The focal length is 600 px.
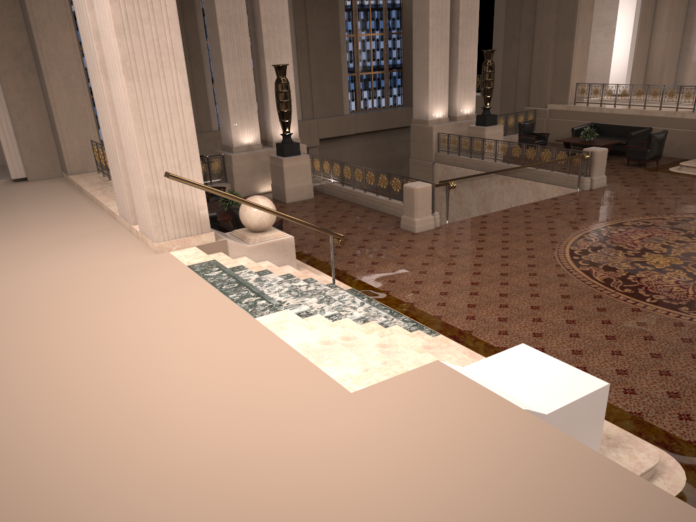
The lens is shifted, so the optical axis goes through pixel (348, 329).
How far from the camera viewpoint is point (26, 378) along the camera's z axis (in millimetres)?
4491

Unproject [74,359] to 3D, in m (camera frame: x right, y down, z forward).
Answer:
(-2.16, 0.23, 4.74)

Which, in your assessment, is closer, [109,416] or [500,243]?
[109,416]

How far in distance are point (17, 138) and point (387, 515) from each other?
1162cm

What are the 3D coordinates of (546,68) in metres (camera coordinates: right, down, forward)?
(6.10, -8.00, 18.38)

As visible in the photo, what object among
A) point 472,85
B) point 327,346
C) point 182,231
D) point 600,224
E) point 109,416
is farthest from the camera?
point 472,85

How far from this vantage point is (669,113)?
51.0 feet

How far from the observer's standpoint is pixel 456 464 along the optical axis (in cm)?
333

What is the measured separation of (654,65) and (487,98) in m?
8.85

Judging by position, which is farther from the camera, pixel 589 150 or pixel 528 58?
pixel 528 58

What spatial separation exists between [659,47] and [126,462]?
2281 centimetres

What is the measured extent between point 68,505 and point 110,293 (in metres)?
3.24

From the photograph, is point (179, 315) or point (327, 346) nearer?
point (327, 346)

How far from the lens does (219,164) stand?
1426 cm

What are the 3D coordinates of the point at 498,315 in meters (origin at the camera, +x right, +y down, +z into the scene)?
(1.86, -0.18, 7.38)

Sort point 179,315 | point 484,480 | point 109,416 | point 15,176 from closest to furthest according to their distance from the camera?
1. point 484,480
2. point 109,416
3. point 179,315
4. point 15,176

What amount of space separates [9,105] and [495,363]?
10.9 meters

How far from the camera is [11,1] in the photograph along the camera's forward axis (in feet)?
35.1

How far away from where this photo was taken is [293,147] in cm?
1302

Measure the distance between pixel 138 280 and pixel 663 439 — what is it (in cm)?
523

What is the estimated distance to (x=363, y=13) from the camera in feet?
73.1

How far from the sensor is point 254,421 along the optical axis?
12.5 ft

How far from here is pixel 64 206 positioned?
9686 millimetres
